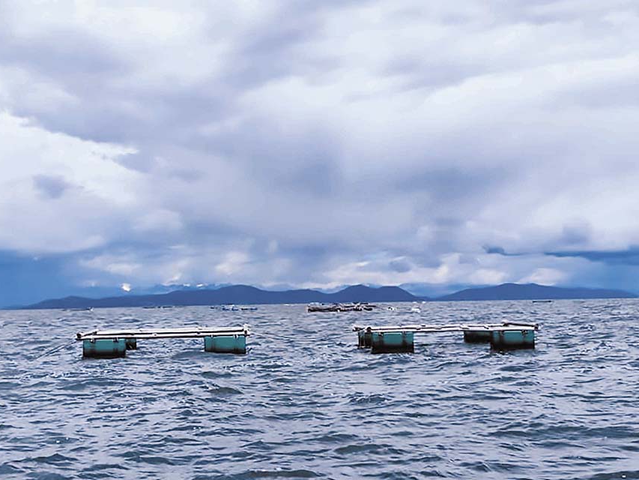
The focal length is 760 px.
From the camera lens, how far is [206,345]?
1936 inches

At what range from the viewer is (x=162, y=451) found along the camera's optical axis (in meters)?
19.5

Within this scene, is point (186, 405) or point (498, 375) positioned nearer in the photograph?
point (186, 405)

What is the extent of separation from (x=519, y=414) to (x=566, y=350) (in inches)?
1005

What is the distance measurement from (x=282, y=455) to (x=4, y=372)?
2668cm

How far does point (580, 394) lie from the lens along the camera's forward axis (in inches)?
1109

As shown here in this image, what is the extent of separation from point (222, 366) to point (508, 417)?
20.7 meters

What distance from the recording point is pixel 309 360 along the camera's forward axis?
44.6 m

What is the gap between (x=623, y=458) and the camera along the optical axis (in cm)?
1793

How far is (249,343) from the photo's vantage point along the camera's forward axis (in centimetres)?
6155

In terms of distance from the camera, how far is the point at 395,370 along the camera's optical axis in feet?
124

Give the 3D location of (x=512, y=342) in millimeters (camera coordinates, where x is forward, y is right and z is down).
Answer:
(48322, 12231, 6514)

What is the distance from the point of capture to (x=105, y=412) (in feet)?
84.8

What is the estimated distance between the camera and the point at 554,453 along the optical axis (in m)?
18.7

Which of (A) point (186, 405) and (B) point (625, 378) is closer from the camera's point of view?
(A) point (186, 405)

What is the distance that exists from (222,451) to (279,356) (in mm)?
28383

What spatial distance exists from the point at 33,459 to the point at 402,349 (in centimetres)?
3173

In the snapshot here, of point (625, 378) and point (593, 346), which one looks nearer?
point (625, 378)

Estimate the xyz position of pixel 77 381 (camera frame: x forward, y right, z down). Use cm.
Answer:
(3493, -1126, 658)

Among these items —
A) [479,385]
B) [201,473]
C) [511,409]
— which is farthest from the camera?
[479,385]

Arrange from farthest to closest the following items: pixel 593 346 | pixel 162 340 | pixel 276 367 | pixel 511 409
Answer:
pixel 162 340 → pixel 593 346 → pixel 276 367 → pixel 511 409

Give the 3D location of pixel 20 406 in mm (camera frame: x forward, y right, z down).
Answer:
(27297, -10885, 6075)

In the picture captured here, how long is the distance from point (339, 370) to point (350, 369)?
0.60m
